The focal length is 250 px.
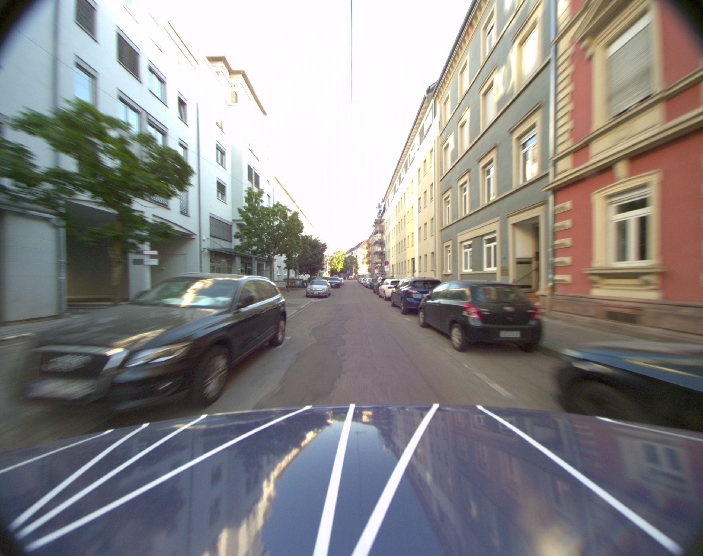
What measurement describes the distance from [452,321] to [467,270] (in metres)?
10.4

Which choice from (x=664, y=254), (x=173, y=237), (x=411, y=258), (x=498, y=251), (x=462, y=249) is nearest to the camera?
(x=664, y=254)

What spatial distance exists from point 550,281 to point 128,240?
12527mm

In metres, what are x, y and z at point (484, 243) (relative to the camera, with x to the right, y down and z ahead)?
(6.63, -1.89, 12.44)

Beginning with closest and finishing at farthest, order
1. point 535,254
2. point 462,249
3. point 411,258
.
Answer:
1. point 535,254
2. point 462,249
3. point 411,258

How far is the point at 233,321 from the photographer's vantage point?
384cm

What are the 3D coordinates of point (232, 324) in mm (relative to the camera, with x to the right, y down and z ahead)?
(-1843, 664, 3777)

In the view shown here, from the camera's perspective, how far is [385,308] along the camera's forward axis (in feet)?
39.2

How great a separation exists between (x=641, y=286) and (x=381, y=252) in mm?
44553

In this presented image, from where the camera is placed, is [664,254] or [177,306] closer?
[177,306]

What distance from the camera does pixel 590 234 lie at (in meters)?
6.57

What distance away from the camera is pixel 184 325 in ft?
10.8

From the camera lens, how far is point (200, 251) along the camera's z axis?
16688mm

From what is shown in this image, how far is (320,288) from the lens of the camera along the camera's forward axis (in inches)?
751

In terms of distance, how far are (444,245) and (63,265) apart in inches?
744

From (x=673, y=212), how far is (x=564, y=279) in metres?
2.76

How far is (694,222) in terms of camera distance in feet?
15.0

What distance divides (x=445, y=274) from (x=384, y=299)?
4.83 metres

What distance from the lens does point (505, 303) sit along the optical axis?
4915 mm

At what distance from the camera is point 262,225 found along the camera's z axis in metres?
17.4

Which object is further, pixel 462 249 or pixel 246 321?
pixel 462 249

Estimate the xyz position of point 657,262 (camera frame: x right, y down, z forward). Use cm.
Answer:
(627, -37, 508)

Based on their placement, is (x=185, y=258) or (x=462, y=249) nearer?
(x=462, y=249)
